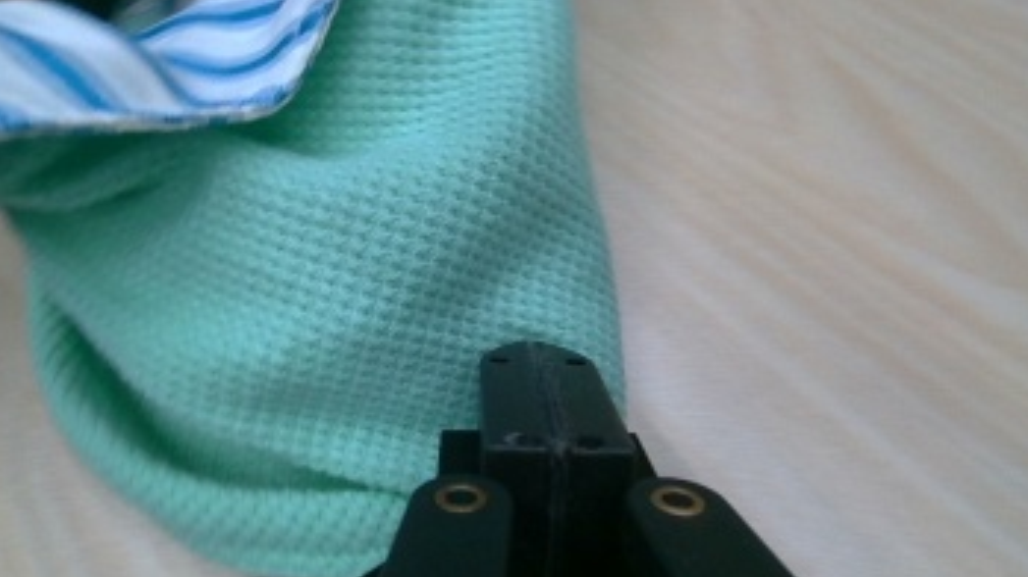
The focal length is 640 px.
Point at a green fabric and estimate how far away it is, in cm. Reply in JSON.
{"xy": [293, 260], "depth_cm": 8.5}
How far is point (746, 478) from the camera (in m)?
0.112
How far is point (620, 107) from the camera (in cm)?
14.9
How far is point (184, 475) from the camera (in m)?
0.094
